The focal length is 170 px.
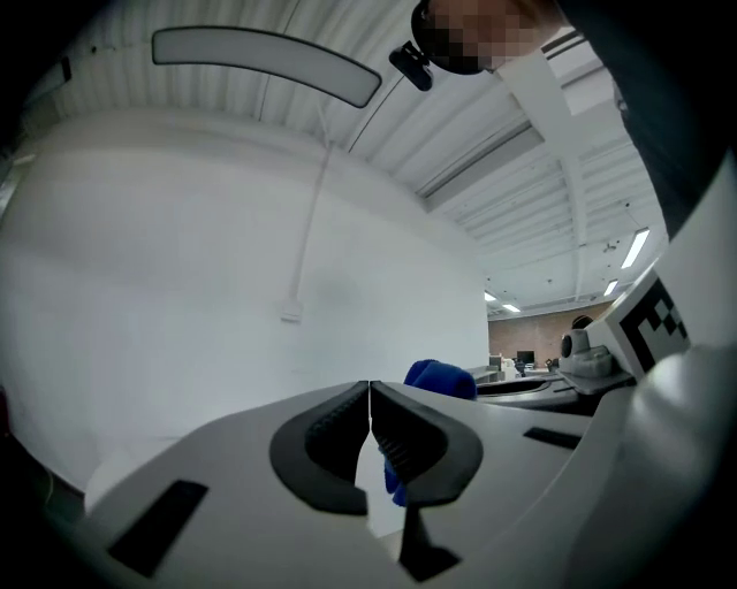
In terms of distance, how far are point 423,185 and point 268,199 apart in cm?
123.7

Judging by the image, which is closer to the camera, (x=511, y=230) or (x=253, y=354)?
(x=253, y=354)

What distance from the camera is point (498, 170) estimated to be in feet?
2.933

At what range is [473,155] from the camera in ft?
3.173

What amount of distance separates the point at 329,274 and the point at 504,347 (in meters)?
5.182

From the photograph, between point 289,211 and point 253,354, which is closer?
point 253,354

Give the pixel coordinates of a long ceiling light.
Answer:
[264,63]

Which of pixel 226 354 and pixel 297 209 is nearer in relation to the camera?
pixel 226 354

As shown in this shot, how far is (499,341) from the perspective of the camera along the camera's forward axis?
4072 mm

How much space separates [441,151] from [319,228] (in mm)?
1074

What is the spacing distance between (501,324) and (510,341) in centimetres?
51.2

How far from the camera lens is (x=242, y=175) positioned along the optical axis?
698 mm

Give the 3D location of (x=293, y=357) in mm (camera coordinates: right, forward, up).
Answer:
(-328, 702, -263)

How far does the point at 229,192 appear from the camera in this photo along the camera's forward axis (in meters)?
0.657

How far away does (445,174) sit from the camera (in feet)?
3.878

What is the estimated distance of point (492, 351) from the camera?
4.125m

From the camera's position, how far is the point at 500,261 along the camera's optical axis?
2161mm

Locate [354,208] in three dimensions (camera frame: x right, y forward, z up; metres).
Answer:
(-0.089, 1.035, 0.566)
